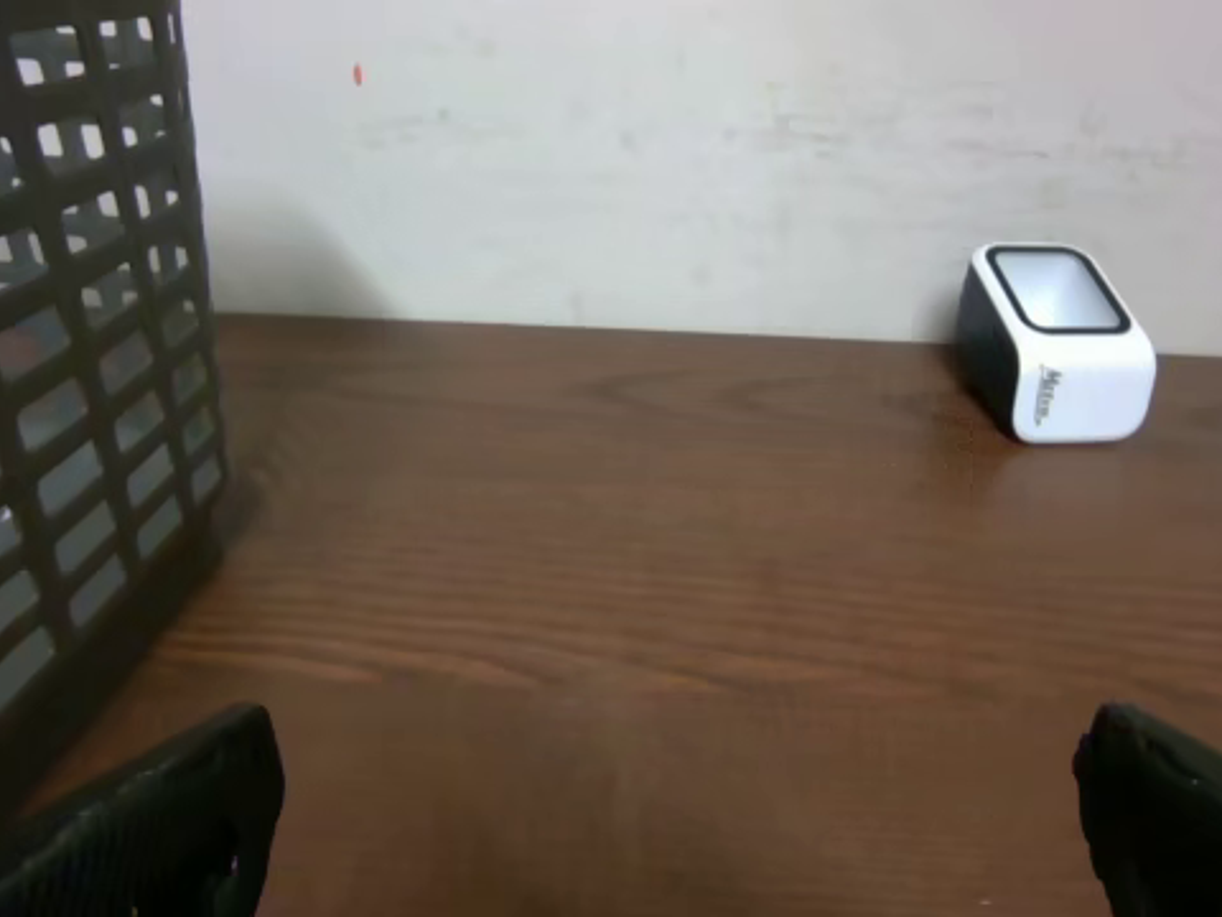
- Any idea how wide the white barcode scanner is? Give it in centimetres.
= 11.5
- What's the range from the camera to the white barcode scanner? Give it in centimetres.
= 47.3
